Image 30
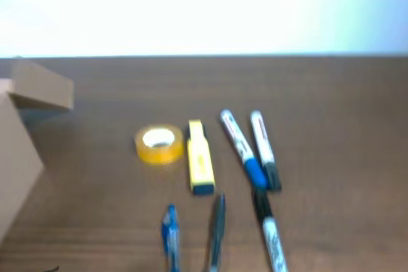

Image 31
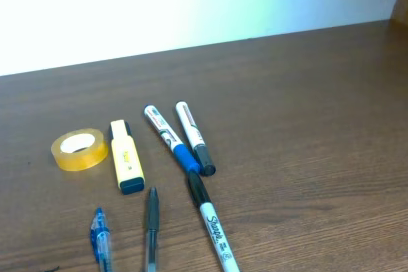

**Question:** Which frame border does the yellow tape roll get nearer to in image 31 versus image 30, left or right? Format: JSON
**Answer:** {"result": "left"}

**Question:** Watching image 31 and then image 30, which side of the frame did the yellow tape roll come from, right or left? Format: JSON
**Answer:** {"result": "left"}

